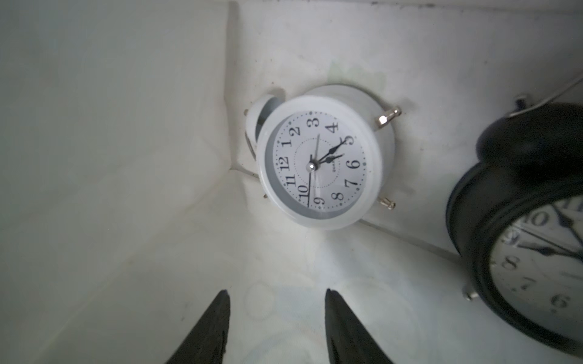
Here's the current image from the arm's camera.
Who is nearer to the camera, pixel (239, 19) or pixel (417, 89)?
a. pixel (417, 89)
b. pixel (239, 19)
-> a.
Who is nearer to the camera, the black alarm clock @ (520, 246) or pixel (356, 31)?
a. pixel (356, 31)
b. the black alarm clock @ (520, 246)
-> b.
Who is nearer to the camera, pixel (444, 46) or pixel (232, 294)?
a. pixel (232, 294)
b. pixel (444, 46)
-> b.
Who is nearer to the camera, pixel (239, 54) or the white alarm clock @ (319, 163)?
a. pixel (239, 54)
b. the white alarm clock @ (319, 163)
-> b.
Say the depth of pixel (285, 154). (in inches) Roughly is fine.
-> 5 inches
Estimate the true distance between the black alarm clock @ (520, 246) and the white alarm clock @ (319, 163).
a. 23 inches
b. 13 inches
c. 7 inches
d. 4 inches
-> d.
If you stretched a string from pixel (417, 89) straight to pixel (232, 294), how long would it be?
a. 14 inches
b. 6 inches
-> b.
